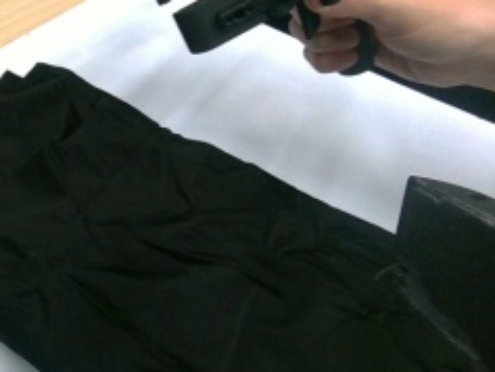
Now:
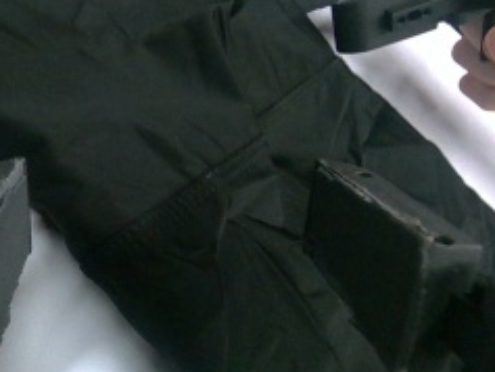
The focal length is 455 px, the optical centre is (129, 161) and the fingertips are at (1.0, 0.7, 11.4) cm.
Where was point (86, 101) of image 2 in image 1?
out of view
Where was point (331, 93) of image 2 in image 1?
[151, 160]
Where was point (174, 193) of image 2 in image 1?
[12, 268]
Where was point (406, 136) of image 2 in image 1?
[226, 167]
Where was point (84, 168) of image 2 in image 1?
out of view
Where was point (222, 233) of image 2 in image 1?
[44, 282]
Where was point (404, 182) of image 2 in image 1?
[227, 204]
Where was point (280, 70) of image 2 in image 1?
[108, 160]
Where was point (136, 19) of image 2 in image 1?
[9, 160]
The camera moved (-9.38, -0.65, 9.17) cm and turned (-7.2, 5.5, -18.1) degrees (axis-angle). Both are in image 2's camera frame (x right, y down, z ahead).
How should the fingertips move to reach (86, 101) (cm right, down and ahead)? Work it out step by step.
In image 1: out of view, so can't triangulate
Depth: about 13.8 cm
Right of the camera = (x - centre x) * depth / focal length = (86 - 129) * 13.8 / 455 = -1.3 cm
Down from the camera = (y - centre y) * depth / focal length = (101 - 161) * 13.8 / 455 = -1.8 cm
From the fingertips = (right, down, depth) - fingertips = (-1.3, -1.8, 13.8) - (1.0, 0.7, 11.4) = (-2.3, -2.5, 2.4) cm
Between the fingers? no
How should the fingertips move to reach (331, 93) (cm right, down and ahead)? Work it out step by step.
In image 1: (151, 160)
Lens distortion: small
With the camera's turn undone = (151, 160) rotated by (7.2, -5.5, 18.1) degrees = (116, 104)
Parallax in x = 116 - 331 = -215 px
Pixels from centre = 116 - 129 = -13 px
Depth = (focal length * move right - pixels from centre * move ahead) / parallax = (455 * (-9.38) - (-13) * 9.17) / (-215) = (-4267.9 - (-119.21)) / (-215) = -4148.69 / (-215) = 19.3 cm
Right of the camera = (x - centre x) * depth / focal length = (331 - 129) * 19.3 / 455 = 8.6 cm
Down from the camera = (y - centre y) * depth / focal length = (93 - 161) * 19.3 / 455 = -2.9 cm
From the fingertips = (right, down, depth) - fingertips = (8.6, -2.9, 19.3) - (1.0, 0.7, 11.4) = (7.6, -3.6, 7.9) cm
Between the fingers? no
